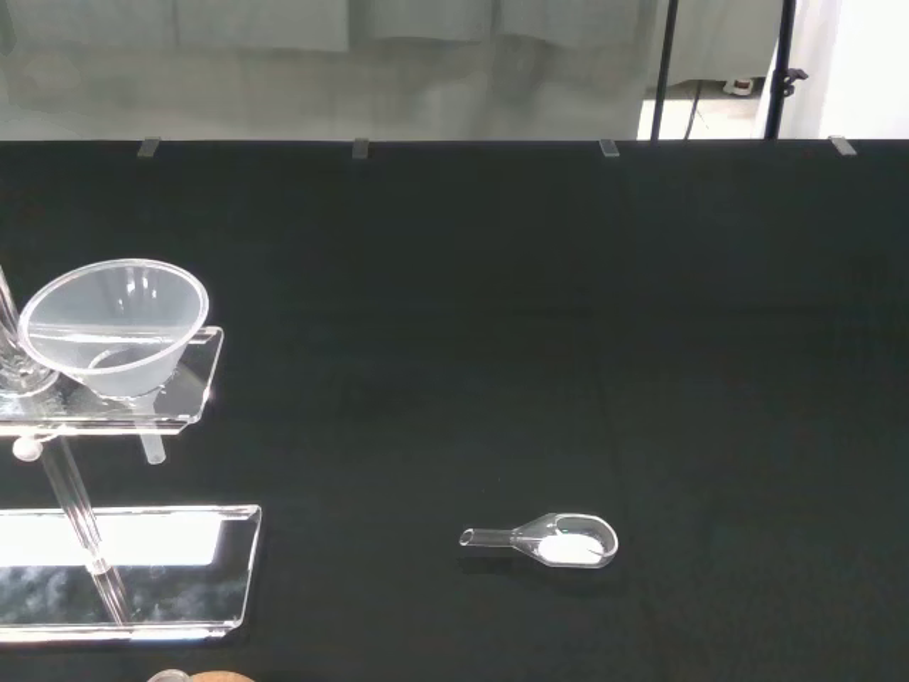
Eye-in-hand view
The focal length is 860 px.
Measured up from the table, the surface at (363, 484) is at 0.0 cm.
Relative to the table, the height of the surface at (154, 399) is 17.5 cm.
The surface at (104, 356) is 18.1 cm above the table.
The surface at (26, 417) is 17.0 cm above the table.
